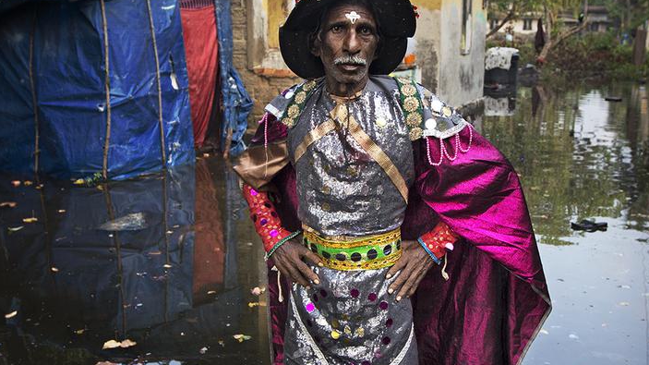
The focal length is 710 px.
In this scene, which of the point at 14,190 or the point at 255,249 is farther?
the point at 14,190

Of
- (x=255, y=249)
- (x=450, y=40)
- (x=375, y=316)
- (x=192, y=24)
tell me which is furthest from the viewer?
(x=450, y=40)

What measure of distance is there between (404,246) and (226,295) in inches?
123

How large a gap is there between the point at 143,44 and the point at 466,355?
807 centimetres

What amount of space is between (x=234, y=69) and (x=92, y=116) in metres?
3.00

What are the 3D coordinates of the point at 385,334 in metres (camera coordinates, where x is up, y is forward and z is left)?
(-0.53, 2.46, -0.21)

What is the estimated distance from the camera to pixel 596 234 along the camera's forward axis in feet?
22.7

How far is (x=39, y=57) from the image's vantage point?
9.48 metres

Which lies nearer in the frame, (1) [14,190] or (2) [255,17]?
(1) [14,190]

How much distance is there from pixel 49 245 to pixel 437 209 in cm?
516

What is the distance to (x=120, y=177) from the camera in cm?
943

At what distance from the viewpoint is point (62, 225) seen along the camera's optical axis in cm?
736

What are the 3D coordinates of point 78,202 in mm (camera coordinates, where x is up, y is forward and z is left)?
(-241, 8276, 2862)

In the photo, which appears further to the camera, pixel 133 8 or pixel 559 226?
pixel 133 8

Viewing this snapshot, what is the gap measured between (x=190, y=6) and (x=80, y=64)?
2.16m

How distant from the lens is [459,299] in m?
2.68

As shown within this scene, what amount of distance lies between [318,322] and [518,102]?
18583mm

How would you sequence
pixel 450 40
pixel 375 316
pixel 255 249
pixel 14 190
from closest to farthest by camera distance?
pixel 375 316, pixel 255 249, pixel 14 190, pixel 450 40

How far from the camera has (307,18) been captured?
8.40 feet

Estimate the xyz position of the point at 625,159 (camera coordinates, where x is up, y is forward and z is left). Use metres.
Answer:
(0.35, 10.91, -4.61)

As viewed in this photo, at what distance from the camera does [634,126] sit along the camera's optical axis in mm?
14835

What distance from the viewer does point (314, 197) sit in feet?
8.19

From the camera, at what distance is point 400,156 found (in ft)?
8.10
